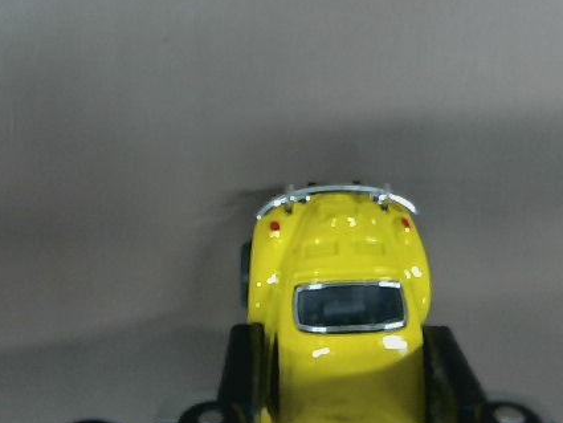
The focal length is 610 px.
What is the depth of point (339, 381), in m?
0.136
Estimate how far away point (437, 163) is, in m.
0.173
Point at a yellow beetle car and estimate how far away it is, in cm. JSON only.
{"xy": [335, 265], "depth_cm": 14.5}
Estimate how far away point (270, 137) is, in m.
0.167
